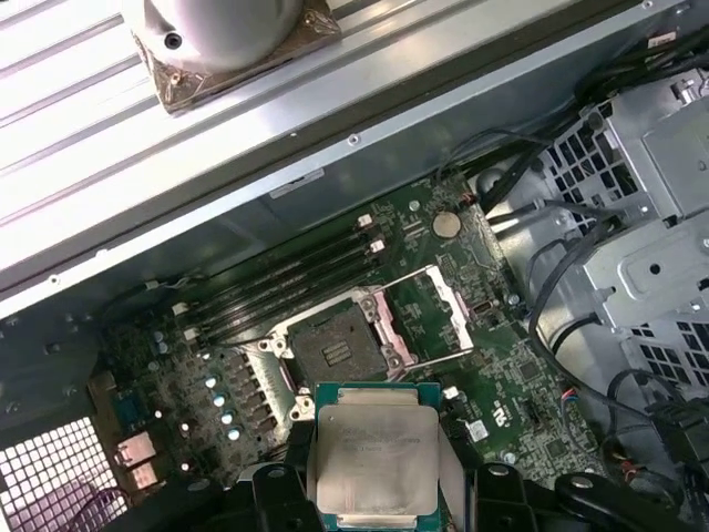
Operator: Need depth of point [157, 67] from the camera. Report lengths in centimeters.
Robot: 35.7 centimeters
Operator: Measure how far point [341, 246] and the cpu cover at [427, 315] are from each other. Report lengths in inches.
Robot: 3.2 inches
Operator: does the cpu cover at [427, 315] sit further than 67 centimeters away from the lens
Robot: no
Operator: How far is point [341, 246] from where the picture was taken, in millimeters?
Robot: 328 millimeters
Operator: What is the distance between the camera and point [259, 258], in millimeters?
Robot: 330 millimeters
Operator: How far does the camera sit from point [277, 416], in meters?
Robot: 0.322 meters
